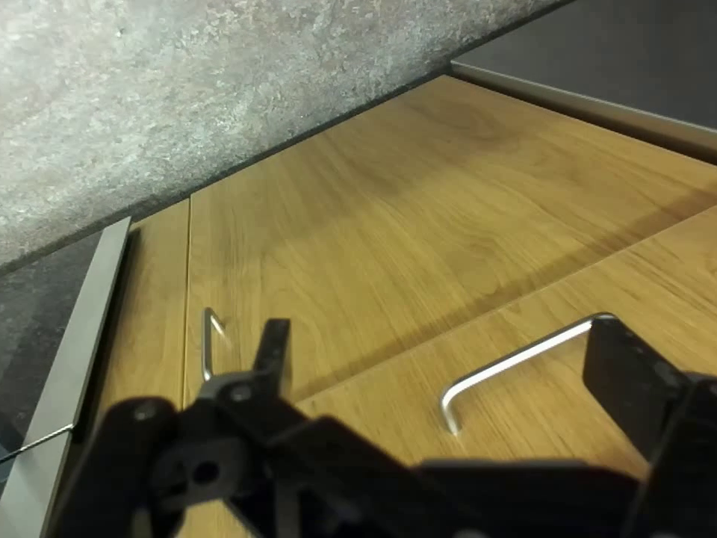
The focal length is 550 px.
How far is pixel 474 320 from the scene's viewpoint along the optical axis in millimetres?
387

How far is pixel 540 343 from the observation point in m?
0.308

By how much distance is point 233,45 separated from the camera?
37.01 inches

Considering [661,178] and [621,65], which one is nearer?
[661,178]

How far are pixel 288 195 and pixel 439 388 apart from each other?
45.4 centimetres

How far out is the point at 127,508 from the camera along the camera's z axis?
0.082 metres

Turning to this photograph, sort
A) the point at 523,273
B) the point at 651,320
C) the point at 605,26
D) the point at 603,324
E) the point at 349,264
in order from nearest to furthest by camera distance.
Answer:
the point at 603,324 → the point at 651,320 → the point at 523,273 → the point at 349,264 → the point at 605,26

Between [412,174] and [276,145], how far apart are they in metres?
0.480

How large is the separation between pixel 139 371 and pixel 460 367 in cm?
30.3

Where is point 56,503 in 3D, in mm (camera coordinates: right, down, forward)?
(-209, 162, 368)

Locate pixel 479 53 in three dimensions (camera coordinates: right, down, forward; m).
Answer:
(0.190, -0.340, 0.876)

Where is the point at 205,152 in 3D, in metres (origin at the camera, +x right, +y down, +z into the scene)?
(-0.288, -0.218, 1.013)

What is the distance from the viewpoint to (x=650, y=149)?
48.7cm

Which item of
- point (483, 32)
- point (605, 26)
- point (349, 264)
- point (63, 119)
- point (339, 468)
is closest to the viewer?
point (339, 468)

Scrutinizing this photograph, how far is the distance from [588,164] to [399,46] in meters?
0.613

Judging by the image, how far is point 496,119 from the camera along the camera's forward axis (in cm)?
67.4

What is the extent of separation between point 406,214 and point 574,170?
0.160 m

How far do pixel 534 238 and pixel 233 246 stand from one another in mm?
361

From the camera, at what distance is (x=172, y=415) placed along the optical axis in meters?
0.107

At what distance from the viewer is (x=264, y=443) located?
9.6cm

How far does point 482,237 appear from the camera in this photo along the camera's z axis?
473 millimetres

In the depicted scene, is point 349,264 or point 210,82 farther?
point 210,82
